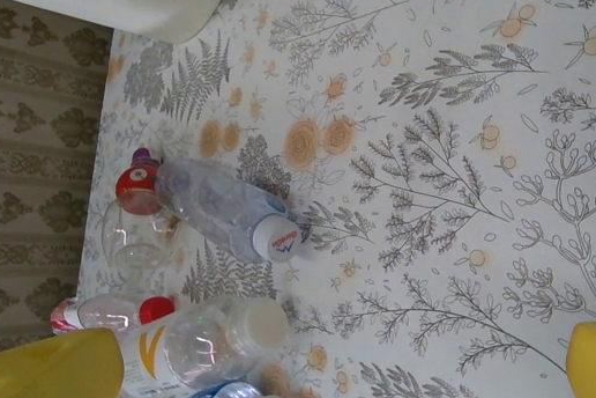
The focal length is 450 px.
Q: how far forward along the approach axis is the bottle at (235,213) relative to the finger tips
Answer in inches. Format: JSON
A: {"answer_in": 8.8}
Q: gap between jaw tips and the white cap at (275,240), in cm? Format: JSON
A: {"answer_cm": 22.6}
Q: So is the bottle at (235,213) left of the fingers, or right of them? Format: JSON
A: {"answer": "left"}
